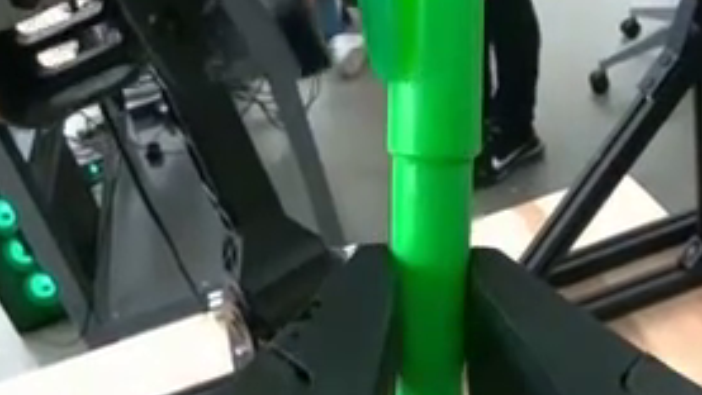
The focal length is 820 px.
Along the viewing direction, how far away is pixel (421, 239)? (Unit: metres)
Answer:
Somewhere near 0.098 m.
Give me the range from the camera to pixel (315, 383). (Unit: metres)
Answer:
Estimated at 0.069 m.
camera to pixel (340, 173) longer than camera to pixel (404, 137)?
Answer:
Yep.
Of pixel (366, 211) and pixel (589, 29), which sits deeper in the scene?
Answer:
Looks like pixel (589, 29).
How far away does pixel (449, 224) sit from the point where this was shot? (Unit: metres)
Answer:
0.098 m.
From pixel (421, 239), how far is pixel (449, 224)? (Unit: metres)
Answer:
Best guess: 0.004 m.
